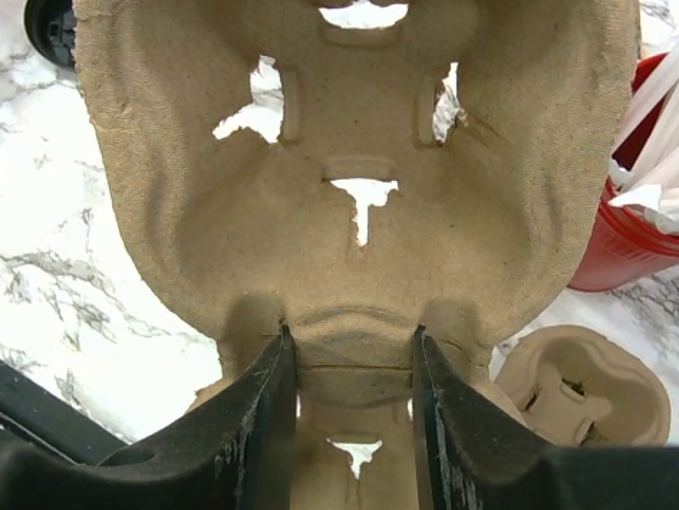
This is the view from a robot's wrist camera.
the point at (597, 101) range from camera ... 10.3 cm.
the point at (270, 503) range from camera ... 10.6 cm.
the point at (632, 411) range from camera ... 34.7 cm.
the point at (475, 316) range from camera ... 13.5 cm.
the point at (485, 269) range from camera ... 13.6 cm.
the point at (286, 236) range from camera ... 14.8 cm.
